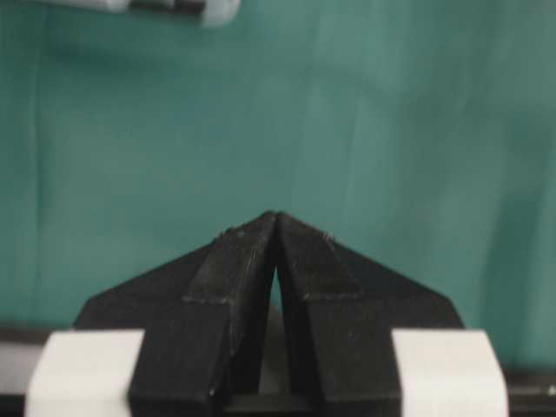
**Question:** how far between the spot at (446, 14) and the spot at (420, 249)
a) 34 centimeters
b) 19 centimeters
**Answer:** b) 19 centimeters

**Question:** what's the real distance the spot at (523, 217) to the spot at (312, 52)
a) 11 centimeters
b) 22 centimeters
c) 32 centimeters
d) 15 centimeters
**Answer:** b) 22 centimeters

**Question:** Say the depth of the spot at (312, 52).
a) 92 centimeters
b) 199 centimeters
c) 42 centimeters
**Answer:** c) 42 centimeters

